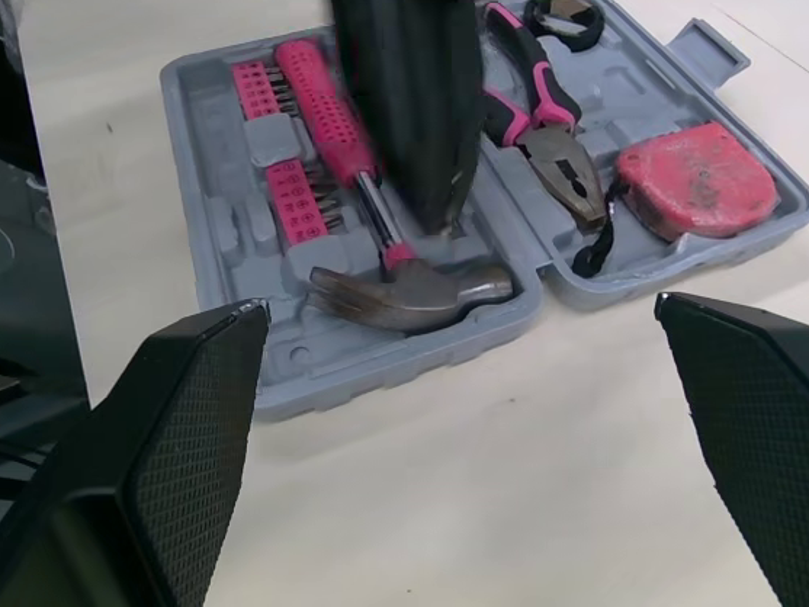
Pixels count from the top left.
larger camera distance the dark tape roll or the hammer:
dark tape roll
the red tape measure width across (mm):
61
depth to the red tape measure (mm):
240
